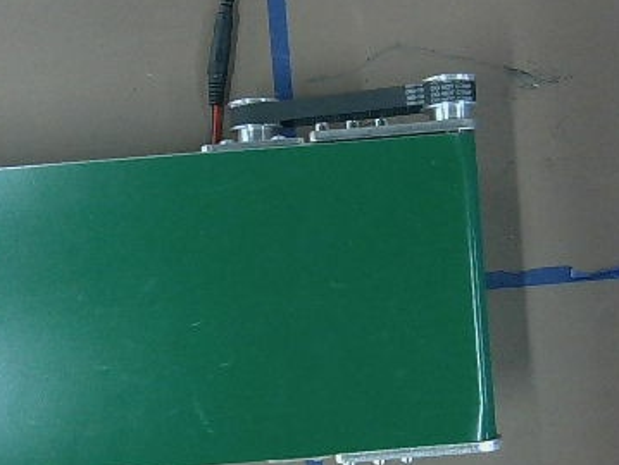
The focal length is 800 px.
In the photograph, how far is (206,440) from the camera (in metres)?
0.378

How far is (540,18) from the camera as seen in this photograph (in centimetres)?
45.1

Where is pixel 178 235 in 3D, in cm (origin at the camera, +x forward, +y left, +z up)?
(38.0, 6.2, -0.1)

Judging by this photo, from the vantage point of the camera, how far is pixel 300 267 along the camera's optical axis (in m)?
0.381

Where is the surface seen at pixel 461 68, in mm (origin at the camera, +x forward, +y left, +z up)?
(450, -84, 91)

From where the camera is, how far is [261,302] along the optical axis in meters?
0.381

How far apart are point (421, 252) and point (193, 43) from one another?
0.176 meters

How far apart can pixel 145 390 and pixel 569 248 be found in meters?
0.246

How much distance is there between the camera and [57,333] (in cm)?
37.9

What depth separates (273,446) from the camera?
14.89 inches

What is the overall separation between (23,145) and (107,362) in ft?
0.468

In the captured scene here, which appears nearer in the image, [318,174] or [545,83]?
[318,174]

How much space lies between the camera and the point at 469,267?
0.382m

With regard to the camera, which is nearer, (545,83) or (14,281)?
(14,281)

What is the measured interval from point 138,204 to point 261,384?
4.10 inches

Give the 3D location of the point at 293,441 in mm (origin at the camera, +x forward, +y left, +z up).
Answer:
(378, 8, -101)

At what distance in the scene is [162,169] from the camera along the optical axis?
1.249 feet

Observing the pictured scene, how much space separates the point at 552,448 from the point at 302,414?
16.3 cm

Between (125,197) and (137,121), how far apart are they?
80 millimetres

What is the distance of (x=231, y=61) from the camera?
44.8 cm

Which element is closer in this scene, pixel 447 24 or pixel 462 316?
pixel 462 316
